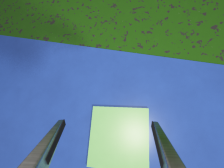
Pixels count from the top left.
**What lateral offset separates the tile at column 119, row 138 from the gripper's fingertips in centimeters? A rough figure will do. Tell me briefly.**
About 1 centimetre right, I think.

**How far is it, along the gripper's heading, from the fingertips to the tile at column 119, row 138 in centimeters? A rough figure will do. Answer in a sentence.**
It's 6 centimetres.

**Determine, in the wrist camera frame, whether the TCP must shift up or down to point straight at the tile at column 119, row 138. Tell me briefly.**
Down, as the camera sees it.

